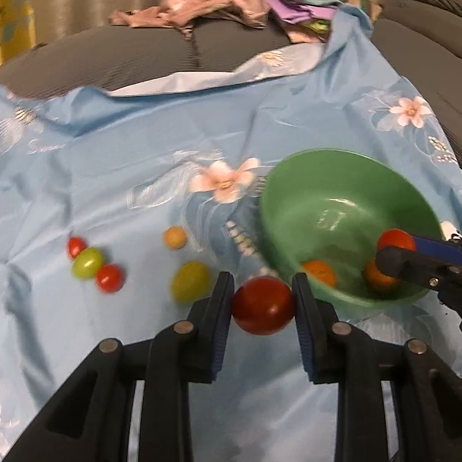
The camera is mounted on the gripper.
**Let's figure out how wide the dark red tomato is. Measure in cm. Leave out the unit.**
3

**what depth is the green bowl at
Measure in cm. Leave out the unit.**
30

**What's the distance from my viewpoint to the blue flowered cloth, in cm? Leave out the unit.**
29

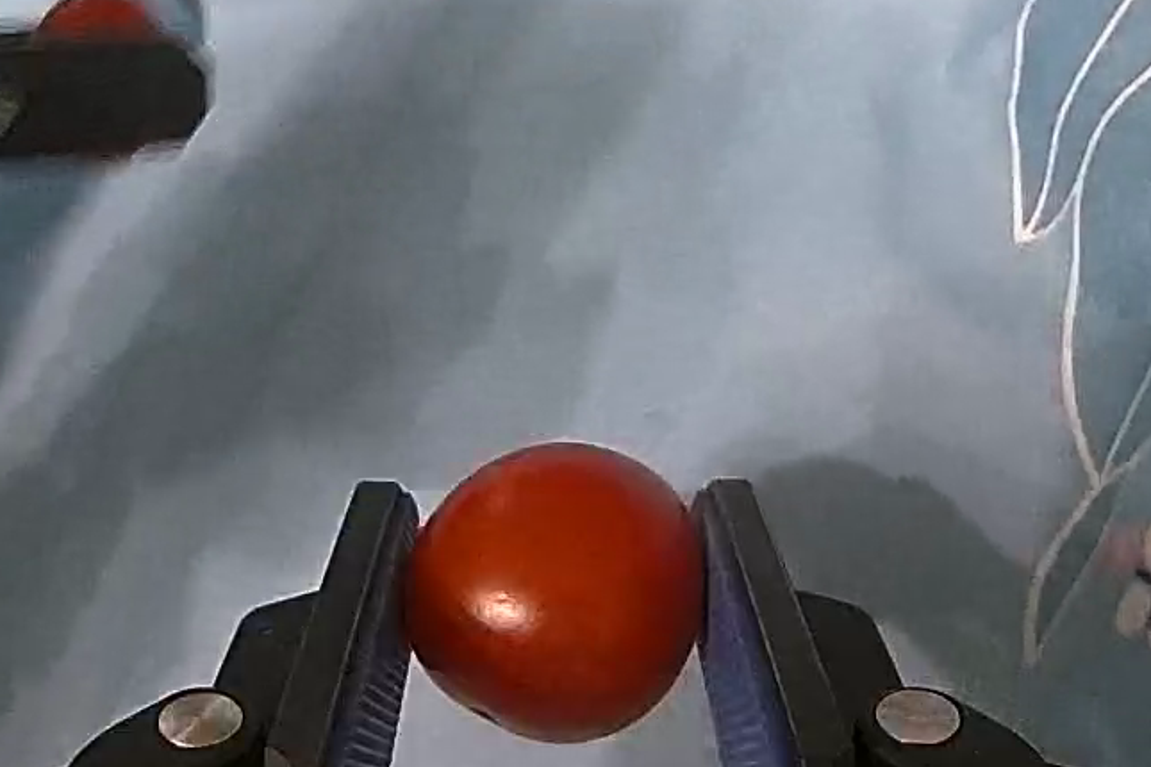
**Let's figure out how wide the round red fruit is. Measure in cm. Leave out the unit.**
3

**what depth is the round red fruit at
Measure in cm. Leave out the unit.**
10

